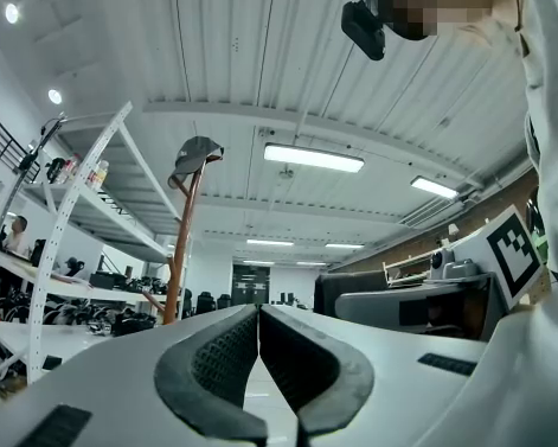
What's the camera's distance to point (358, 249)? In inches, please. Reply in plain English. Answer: In camera coordinates, point (358, 249) has a depth of 203.0 inches.
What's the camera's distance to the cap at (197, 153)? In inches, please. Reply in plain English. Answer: In camera coordinates, the cap at (197, 153) has a depth of 23.2 inches.
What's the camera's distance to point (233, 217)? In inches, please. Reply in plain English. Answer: In camera coordinates, point (233, 217) has a depth of 152.9 inches.
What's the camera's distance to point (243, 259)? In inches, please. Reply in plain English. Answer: In camera coordinates, point (243, 259) has a depth of 193.2 inches.
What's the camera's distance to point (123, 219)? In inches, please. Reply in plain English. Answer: In camera coordinates, point (123, 219) has a depth of 31.9 inches.
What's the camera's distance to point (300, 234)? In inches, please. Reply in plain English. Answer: In camera coordinates, point (300, 234) has a depth of 183.7 inches.
